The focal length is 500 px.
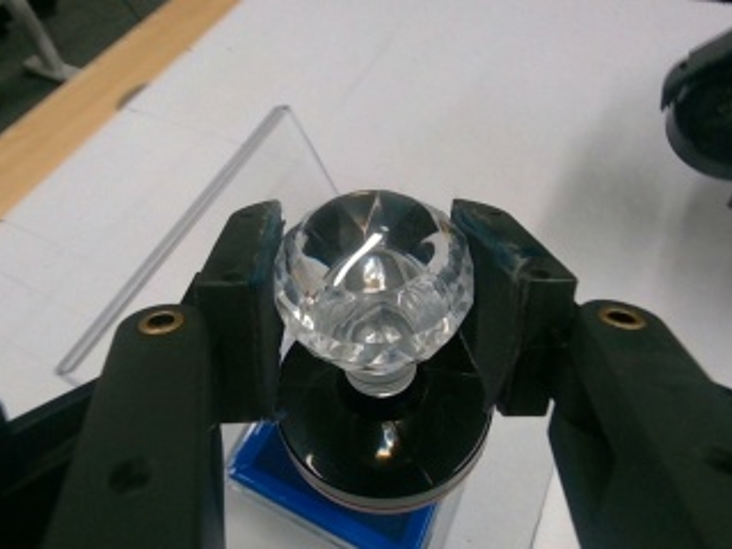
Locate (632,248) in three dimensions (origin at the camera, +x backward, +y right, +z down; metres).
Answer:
(-0.276, 0.144, -0.014)

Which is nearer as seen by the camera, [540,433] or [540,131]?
[540,433]

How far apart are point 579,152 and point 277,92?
0.212m

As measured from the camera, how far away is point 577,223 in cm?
28.7

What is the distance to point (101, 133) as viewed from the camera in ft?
1.122

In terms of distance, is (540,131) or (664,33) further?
(664,33)

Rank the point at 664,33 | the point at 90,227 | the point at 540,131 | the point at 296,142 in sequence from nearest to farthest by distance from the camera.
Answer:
the point at 296,142
the point at 90,227
the point at 540,131
the point at 664,33

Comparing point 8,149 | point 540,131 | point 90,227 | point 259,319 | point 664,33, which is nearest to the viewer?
point 259,319

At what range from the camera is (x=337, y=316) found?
92 millimetres

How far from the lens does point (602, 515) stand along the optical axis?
67mm

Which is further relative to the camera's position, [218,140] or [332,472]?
[218,140]

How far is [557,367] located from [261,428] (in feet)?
0.503

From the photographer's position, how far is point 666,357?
0.230ft

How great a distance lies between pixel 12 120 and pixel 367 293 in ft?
5.601

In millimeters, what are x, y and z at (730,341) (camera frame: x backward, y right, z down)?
(-244, 174, 32)

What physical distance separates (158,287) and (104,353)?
1.12 inches

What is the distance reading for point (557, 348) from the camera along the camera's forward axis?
0.283ft

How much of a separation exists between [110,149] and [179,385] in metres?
0.326

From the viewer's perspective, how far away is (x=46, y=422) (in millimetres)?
67

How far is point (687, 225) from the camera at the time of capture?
0.284 metres

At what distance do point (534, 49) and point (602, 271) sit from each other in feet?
0.662

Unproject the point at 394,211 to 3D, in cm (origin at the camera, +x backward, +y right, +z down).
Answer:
(-10.2, 0.6, -1.3)

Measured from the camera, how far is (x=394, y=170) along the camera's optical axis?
314 mm
